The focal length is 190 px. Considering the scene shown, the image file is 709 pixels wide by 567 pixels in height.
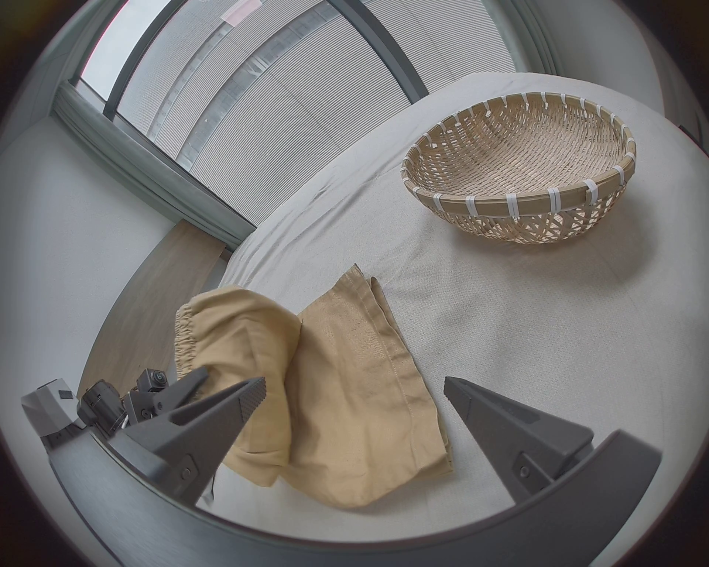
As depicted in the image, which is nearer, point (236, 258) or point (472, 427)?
point (472, 427)

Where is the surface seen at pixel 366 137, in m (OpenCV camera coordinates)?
(0.065, -0.714, 0.788)

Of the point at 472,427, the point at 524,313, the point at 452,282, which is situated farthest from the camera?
the point at 452,282

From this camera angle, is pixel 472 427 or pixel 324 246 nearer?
pixel 472 427

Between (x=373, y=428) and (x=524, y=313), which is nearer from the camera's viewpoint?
(x=524, y=313)

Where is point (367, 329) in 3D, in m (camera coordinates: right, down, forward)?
(0.017, 0.052, 0.219)

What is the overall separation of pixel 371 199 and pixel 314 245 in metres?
0.164

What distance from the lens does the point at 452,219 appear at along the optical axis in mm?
161

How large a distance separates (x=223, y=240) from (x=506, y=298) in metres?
1.564

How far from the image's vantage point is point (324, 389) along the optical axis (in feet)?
0.703

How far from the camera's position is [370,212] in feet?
1.171

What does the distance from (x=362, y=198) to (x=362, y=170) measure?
176 millimetres

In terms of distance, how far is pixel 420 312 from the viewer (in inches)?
7.50

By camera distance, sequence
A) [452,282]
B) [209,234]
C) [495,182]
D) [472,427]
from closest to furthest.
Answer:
[472,427] → [452,282] → [495,182] → [209,234]

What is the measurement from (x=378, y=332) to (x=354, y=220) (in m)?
0.251

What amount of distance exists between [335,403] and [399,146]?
23.67 inches

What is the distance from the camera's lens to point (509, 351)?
0.389ft

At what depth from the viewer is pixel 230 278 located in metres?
0.905

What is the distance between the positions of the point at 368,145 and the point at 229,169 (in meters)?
0.962

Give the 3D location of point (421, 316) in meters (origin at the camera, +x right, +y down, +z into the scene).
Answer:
(0.070, 0.033, 0.188)

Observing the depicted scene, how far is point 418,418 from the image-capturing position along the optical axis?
140 mm

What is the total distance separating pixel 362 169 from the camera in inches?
20.64

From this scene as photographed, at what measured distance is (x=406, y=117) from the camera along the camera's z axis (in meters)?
0.607
